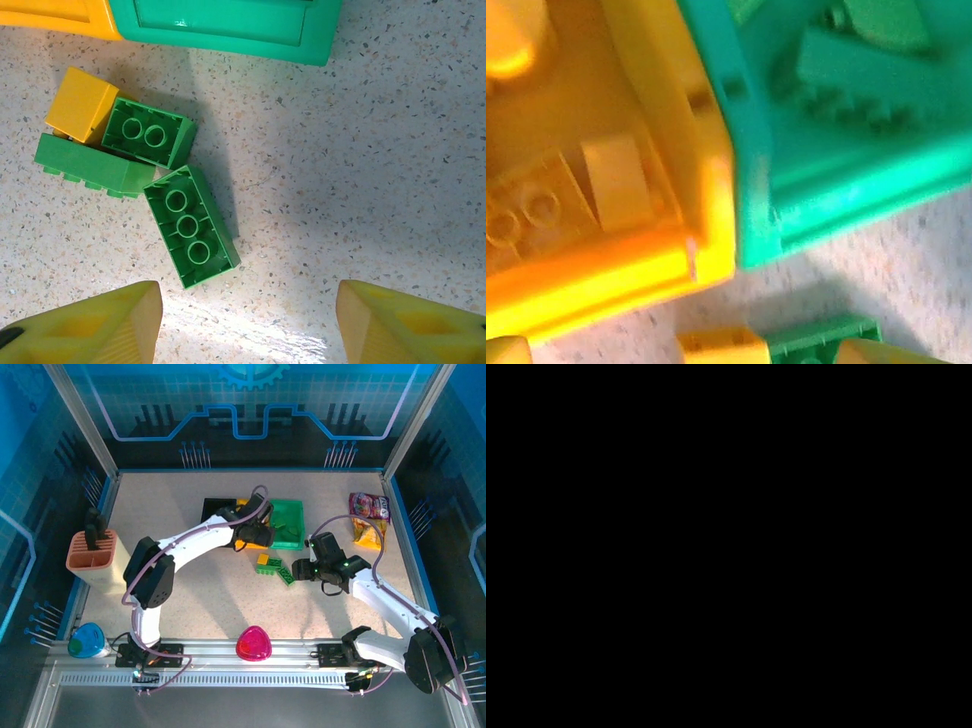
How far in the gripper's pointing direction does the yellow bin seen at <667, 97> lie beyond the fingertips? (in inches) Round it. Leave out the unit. 3
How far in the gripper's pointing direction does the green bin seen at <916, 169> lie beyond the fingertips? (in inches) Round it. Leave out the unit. 4
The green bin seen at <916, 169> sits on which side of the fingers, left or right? right
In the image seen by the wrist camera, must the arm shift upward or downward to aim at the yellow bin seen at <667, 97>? up
